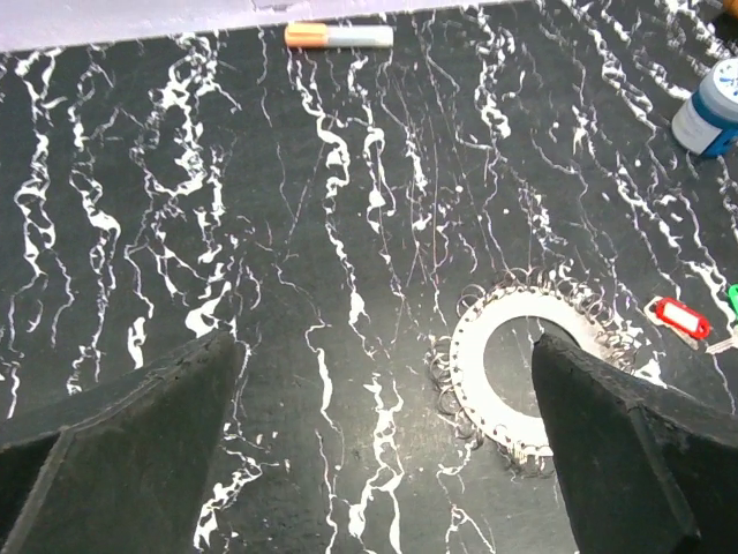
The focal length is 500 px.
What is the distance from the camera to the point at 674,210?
0.463m

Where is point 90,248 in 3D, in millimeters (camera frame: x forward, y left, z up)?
(438, 240, 24)

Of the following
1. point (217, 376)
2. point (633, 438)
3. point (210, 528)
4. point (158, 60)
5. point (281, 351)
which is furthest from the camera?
point (158, 60)

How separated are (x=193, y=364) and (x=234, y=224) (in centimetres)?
34.8

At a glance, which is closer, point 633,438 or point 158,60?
point 633,438

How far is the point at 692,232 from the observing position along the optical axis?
45.3cm

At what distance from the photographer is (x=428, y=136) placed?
0.498 m

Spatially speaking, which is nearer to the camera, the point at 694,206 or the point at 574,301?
the point at 574,301

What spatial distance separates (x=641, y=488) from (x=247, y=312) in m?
0.363

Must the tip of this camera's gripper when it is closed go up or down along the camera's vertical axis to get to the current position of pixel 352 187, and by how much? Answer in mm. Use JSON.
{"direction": "up", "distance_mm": 103}

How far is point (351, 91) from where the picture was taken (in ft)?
1.713

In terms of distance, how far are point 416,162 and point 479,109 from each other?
98mm

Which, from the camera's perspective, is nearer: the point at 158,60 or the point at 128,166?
the point at 128,166

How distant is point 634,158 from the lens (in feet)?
1.606

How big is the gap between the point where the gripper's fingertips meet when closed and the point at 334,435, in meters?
0.246

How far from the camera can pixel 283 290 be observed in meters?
0.423

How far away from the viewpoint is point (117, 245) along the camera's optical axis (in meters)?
0.440

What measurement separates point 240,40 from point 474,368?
0.431 metres

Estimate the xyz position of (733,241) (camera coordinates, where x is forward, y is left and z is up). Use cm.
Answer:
(44.9, -34.3, 3.3)

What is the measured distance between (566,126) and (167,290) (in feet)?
1.366

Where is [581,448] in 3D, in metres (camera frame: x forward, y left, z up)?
(0.109, -0.048, -0.038)

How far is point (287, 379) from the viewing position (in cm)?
39.1

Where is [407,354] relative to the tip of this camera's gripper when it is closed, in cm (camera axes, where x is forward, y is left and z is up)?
(25.1, -2.7, -4.3)

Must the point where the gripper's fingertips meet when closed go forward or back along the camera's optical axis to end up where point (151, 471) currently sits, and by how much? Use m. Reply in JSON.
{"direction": "back", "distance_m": 0.051}

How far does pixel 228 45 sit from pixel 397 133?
0.217 metres

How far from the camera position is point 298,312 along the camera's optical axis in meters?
0.415

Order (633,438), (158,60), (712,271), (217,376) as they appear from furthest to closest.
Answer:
1. (158,60)
2. (712,271)
3. (217,376)
4. (633,438)
